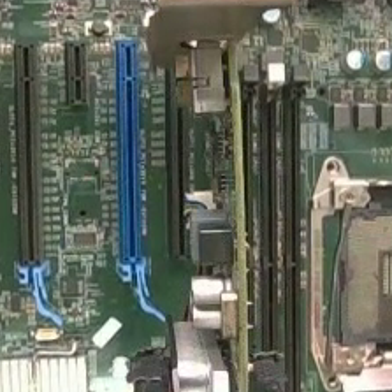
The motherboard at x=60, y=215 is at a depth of 11.3 inches.
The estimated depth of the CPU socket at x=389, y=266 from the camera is 12.1 inches.
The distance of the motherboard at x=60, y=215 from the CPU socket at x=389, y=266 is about 5.6 inches.
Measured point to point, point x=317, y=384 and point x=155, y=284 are 3.3 inches apart.
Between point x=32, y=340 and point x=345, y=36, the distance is 7.3 inches.
